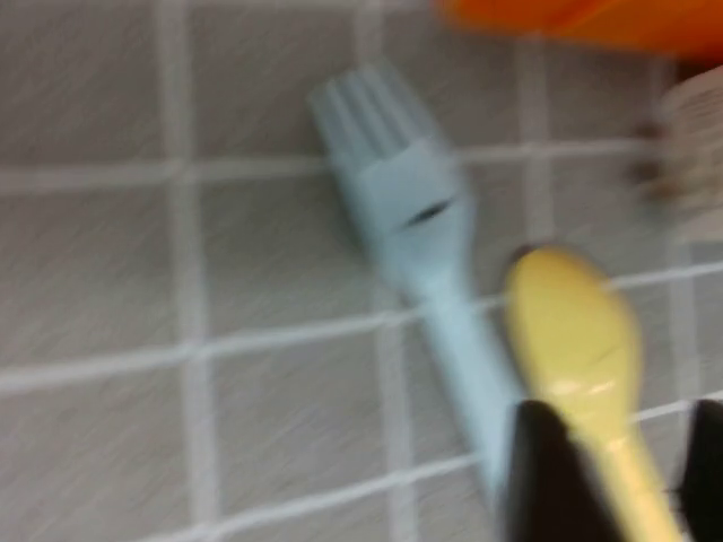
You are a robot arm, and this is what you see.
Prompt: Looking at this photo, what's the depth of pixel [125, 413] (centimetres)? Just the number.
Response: 15.9

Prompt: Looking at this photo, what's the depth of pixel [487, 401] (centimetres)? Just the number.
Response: 18.9

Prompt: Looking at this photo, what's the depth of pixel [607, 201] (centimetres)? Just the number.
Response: 21.4

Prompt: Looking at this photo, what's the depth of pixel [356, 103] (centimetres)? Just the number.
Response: 18.4

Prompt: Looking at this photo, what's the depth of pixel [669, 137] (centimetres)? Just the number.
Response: 21.3

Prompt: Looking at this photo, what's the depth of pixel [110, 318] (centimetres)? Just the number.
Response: 15.9

